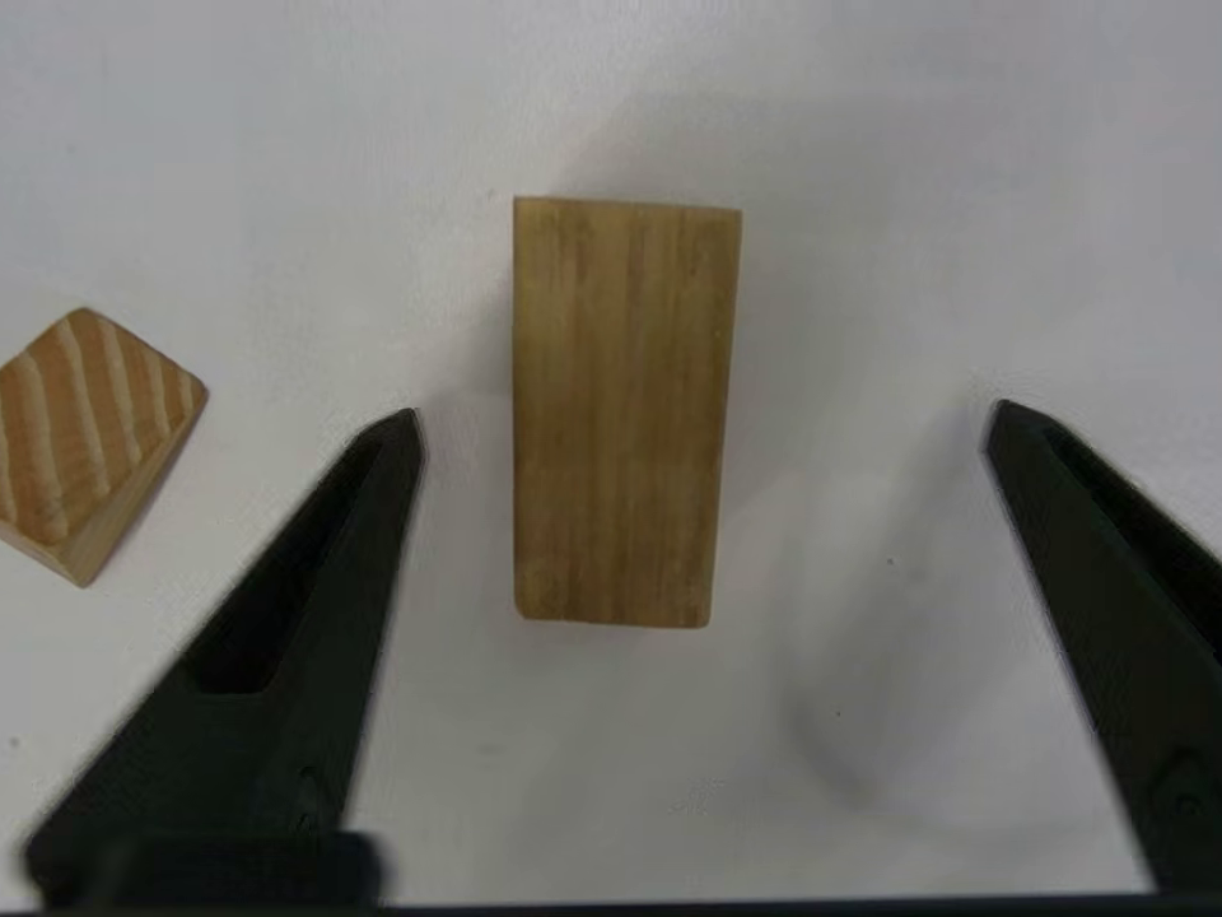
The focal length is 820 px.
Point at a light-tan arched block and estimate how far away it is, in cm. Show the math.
Pixel: (624, 408)
Edge pixels: (603, 624), (628, 202)
Apparent span = √((628 − 603)² + (624 − 202)²) = 423 px
True span ≈ 6.0 cm
Depth = focal length × true span / apparent span = 820 × 6.0 / 423 = 11.6 cm
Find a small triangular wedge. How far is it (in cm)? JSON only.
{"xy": [59, 438], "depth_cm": 12.7}
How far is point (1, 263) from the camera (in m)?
0.133
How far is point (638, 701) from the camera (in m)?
0.161
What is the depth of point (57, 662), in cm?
15.6
